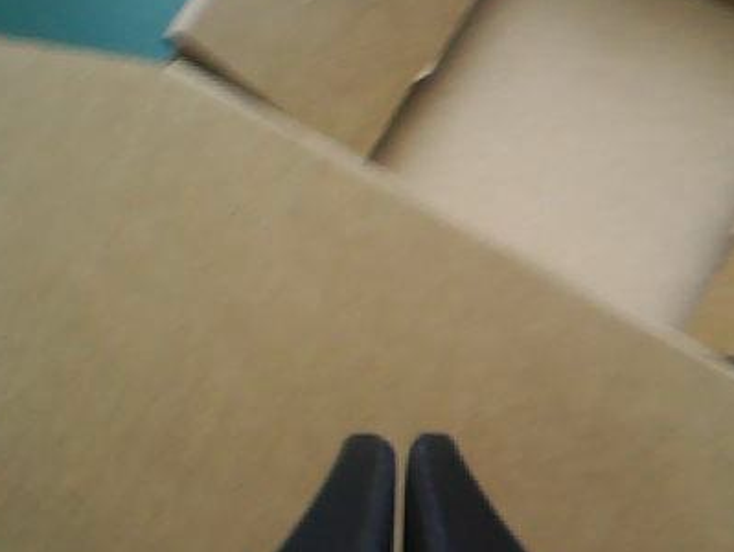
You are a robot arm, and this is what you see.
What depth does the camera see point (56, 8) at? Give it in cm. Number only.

47

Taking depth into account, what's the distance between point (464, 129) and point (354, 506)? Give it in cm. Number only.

33

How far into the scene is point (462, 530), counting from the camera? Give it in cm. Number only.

9

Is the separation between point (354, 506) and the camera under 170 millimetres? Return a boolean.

True

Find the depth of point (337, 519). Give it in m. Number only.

0.09

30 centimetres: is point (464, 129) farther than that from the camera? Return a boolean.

True

